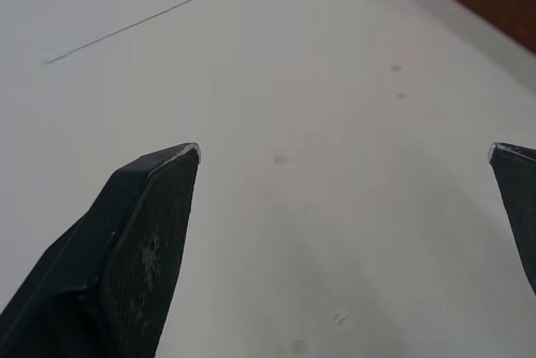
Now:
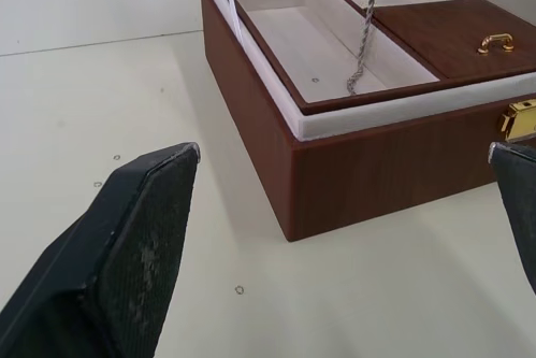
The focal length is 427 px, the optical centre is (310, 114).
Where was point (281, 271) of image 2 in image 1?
out of view
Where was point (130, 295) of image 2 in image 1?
on the gripper
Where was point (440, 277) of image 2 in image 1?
out of view
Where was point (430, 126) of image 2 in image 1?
out of view
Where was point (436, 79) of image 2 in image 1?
out of view
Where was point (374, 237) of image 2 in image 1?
out of view
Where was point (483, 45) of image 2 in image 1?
out of view
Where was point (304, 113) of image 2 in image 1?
out of view
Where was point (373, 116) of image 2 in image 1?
out of view
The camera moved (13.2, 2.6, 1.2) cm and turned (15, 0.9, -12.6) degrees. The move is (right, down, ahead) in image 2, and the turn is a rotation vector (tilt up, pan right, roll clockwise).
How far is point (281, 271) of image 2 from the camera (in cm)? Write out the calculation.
Same point in image 1: out of view, so can't triangulate
Depth ≈ 16.8 cm
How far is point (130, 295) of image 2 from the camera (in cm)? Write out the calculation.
Same point in image 1: it moves with the camera, so can't triangulate
Depth ≈ 6.4 cm
